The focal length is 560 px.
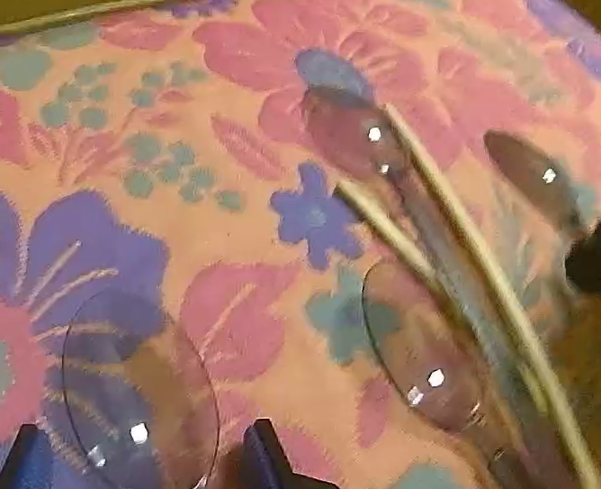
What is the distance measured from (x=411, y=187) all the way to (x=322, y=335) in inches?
2.76

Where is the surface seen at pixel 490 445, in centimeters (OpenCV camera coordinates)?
(5.8, 5.5, 14.8)

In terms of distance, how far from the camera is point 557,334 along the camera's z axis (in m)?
0.18

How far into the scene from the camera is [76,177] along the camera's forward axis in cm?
15.8

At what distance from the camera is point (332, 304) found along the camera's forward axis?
0.16 meters

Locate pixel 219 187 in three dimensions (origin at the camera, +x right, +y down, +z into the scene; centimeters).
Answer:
(-2.5, -1.8, 17.1)

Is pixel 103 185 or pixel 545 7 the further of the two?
pixel 545 7

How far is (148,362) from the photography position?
0.436ft

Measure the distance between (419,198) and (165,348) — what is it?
104 millimetres

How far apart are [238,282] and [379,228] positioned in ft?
0.17

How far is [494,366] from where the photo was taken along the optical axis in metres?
0.16

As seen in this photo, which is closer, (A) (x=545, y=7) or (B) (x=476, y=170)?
(B) (x=476, y=170)

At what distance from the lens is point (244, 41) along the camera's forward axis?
220 millimetres

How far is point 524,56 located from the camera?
29.1 centimetres

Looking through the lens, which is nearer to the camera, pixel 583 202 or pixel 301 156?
pixel 301 156

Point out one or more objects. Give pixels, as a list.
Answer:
- clear plastic spoon [141, 390]

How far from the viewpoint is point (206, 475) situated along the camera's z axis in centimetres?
12.1

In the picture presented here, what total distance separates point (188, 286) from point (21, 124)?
0.08 meters
